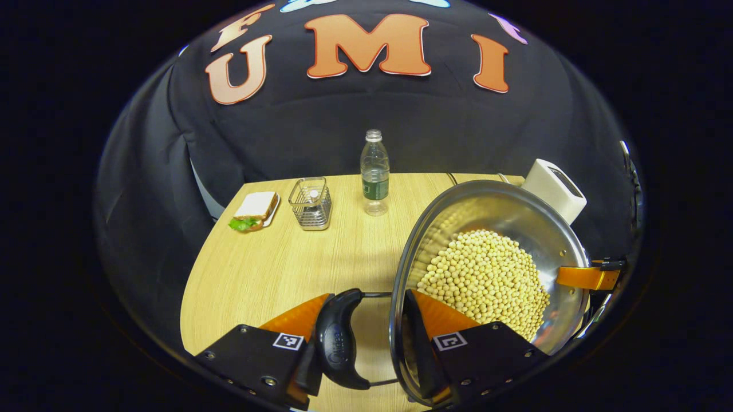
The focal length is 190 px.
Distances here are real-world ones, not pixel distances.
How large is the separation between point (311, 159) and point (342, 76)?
32.3 cm

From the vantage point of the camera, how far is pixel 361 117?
461 millimetres

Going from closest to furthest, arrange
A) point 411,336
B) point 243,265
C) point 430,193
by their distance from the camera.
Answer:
point 411,336 → point 243,265 → point 430,193

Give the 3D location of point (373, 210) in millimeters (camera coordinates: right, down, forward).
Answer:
(15, 8, 400)

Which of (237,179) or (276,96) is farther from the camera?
(237,179)

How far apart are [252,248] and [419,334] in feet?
1.362

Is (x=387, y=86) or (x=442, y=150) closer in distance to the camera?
(x=387, y=86)

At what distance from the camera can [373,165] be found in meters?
0.317

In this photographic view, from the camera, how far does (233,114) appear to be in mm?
413

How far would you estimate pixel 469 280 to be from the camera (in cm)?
16.4

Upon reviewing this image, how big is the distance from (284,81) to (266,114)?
13.6cm

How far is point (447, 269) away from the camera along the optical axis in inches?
6.94

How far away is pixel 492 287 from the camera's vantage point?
15.2 centimetres

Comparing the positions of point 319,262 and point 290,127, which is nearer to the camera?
point 319,262

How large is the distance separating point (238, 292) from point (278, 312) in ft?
0.374

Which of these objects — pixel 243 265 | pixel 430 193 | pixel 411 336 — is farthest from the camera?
pixel 430 193

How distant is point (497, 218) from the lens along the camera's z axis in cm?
19.8

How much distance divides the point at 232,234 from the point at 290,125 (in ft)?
1.318

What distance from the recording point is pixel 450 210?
17.9 cm

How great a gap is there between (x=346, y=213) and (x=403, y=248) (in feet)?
0.537

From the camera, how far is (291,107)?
429 millimetres

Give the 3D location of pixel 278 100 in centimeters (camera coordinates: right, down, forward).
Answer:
(-26.1, -36.3, 40.5)

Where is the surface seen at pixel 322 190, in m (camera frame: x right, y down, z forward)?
(-0.087, -0.039, 0.349)
